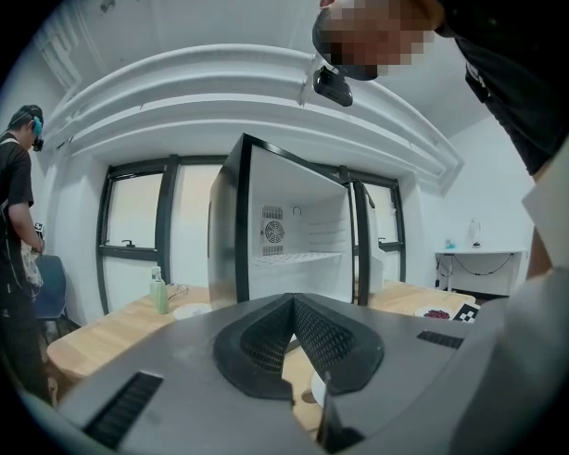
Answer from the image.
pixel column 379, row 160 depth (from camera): 117cm.
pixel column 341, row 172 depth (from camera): 134cm.
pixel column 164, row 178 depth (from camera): 99cm.
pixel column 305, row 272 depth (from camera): 60cm.
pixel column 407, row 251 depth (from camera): 143cm.
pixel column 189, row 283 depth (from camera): 102cm.
